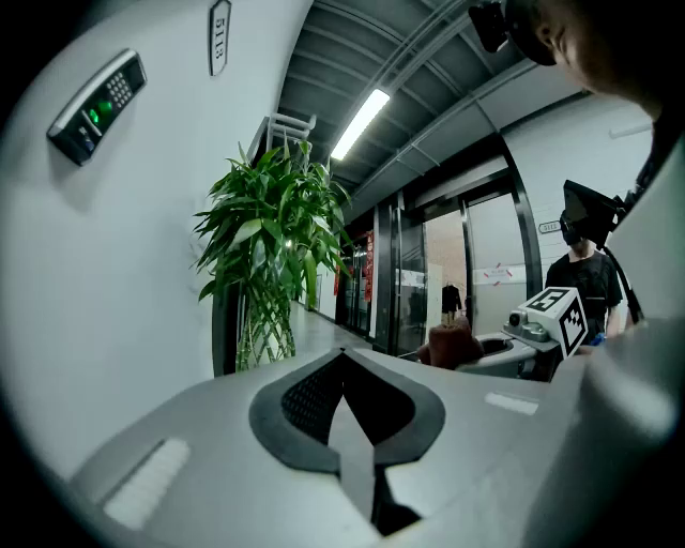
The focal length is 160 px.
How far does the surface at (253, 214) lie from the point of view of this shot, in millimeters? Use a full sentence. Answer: The camera sees the surface at (253, 214) at a depth of 512 millimeters.
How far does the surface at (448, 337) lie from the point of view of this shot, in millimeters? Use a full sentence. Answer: The camera sees the surface at (448, 337) at a depth of 145 millimeters.
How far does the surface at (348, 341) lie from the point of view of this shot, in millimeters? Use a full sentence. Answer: The camera sees the surface at (348, 341) at a depth of 3368 millimeters.
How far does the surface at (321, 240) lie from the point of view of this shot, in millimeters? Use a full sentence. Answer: The camera sees the surface at (321, 240) at a depth of 553 millimeters.
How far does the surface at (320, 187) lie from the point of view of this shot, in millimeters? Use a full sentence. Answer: The camera sees the surface at (320, 187) at a depth of 599 millimeters.
